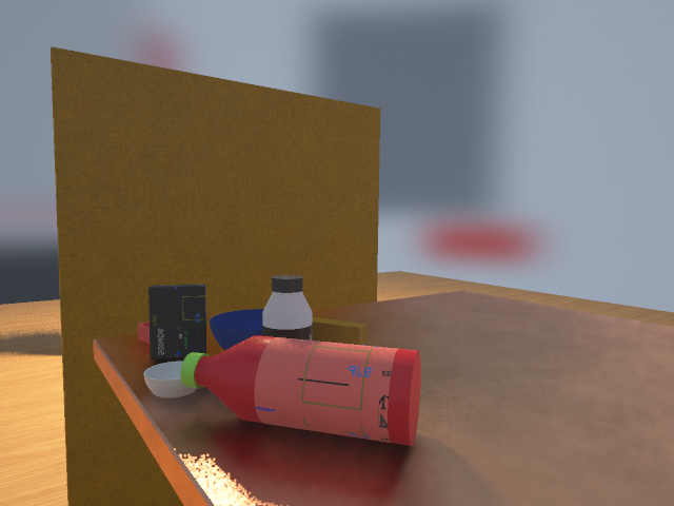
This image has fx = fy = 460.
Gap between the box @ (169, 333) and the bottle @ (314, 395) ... 140 millimeters
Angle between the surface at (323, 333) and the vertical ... 0 deg
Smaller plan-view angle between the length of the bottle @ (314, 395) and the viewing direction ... 73 deg
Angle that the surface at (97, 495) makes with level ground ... 90 deg
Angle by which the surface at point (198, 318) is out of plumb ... 0 deg
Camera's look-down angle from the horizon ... 5 deg
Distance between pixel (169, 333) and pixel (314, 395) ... 279 millimeters
